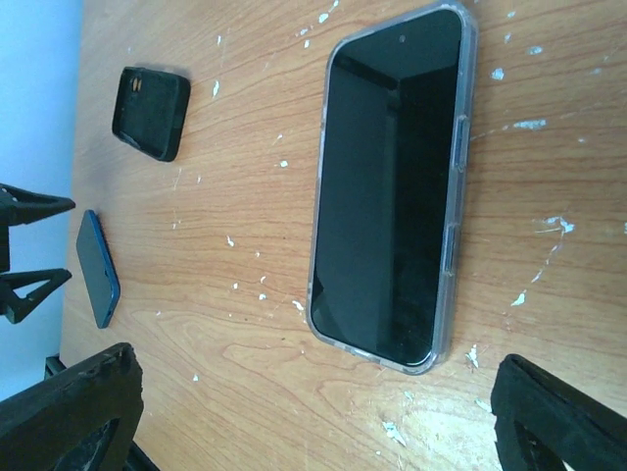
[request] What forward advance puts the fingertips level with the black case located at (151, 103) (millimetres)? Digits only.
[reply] 314
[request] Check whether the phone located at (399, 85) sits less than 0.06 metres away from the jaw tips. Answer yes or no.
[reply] No
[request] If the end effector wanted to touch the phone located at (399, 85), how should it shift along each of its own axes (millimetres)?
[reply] right by 34, then up by 53, then forward by 107
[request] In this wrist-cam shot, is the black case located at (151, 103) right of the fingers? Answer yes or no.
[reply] No
